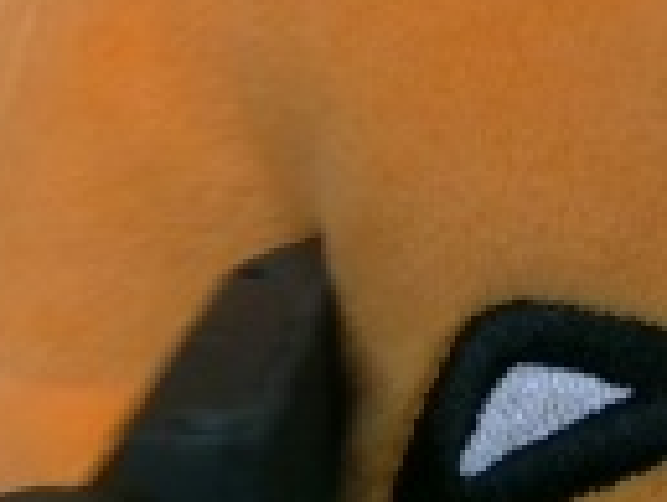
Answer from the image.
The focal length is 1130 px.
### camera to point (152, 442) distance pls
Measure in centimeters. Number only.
7.2

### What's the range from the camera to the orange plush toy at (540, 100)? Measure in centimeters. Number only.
8.4

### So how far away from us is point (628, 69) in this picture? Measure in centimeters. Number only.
8.3

